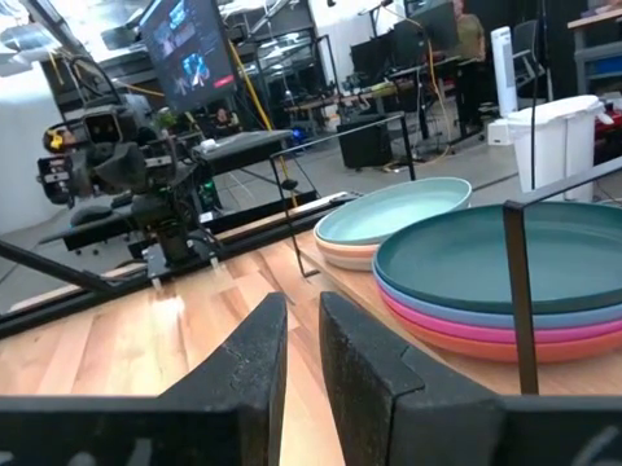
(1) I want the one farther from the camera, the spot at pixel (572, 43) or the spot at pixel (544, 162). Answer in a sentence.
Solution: The spot at pixel (572, 43) is further.
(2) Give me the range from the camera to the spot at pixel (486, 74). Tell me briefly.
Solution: Looks like 431.8 centimetres.
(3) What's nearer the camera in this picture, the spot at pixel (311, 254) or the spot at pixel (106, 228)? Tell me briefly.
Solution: Looks like the spot at pixel (311, 254).
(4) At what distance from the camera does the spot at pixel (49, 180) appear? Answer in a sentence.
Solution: It's about 53.0 centimetres away.
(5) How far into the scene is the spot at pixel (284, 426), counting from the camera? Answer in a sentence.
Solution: Its depth is about 34.1 centimetres.
